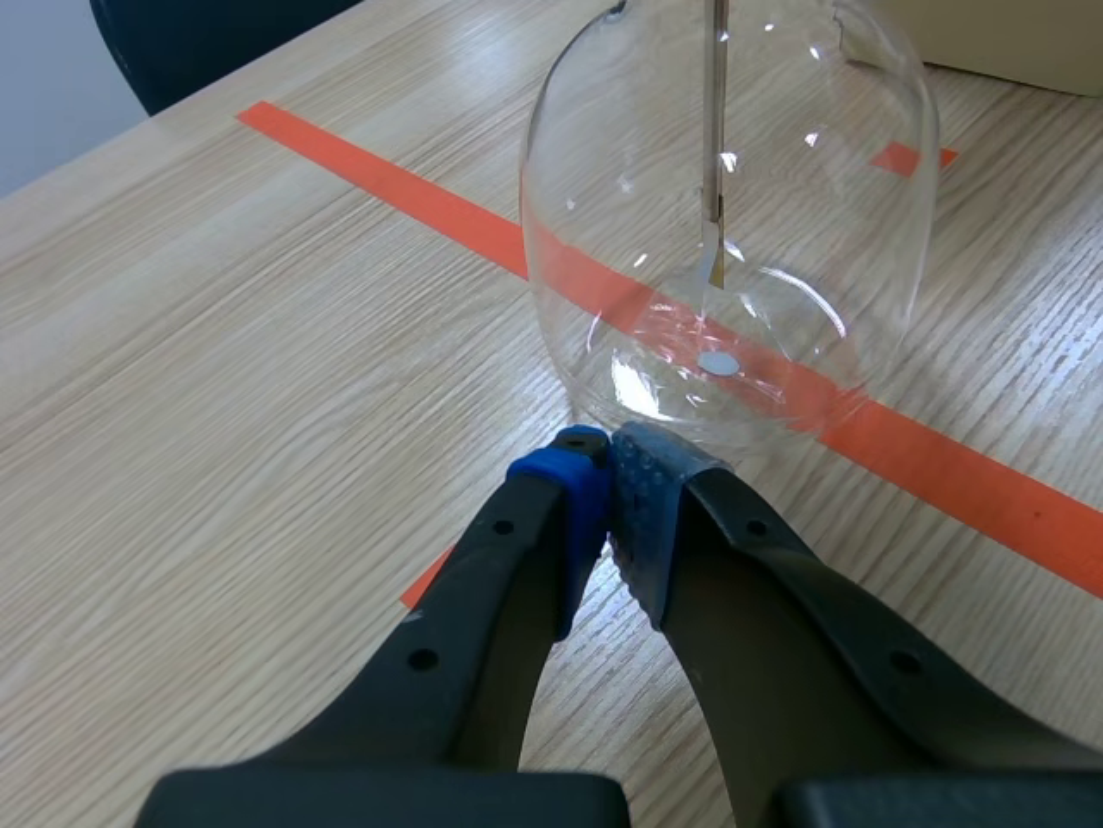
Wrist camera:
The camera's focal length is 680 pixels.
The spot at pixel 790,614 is 74 mm above the table.
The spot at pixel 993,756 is 85 mm above the table.
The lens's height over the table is 151 mm.
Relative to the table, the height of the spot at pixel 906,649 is 78 mm.
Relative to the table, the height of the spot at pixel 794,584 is 75 mm.
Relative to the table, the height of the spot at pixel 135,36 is 26 mm.
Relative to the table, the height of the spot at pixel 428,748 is 93 mm.
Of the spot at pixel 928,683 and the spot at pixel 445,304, the spot at pixel 928,683 is higher.
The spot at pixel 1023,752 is 84 mm above the table.
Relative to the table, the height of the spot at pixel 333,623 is 0 mm.
